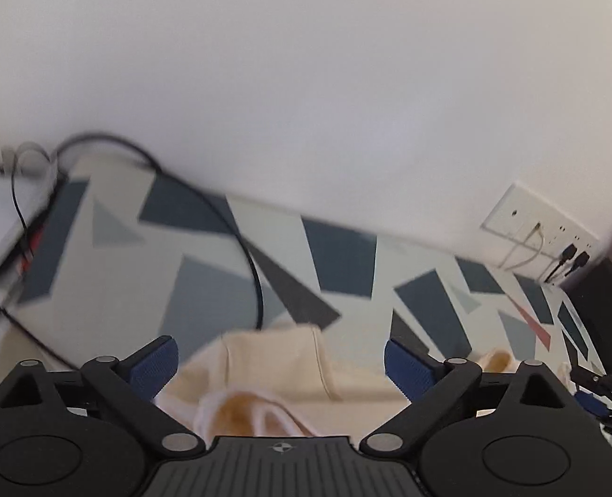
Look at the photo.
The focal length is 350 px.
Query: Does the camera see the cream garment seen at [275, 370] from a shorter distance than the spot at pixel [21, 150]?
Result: yes
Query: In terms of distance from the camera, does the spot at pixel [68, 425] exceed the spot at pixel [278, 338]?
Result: no
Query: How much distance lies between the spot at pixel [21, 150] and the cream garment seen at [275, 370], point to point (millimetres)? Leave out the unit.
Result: 363
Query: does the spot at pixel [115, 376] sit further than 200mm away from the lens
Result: no
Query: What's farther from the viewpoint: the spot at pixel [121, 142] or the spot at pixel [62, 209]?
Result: spot at pixel [121, 142]
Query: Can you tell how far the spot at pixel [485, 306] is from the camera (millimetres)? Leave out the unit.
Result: 459
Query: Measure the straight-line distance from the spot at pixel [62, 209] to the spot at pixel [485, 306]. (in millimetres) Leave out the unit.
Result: 533
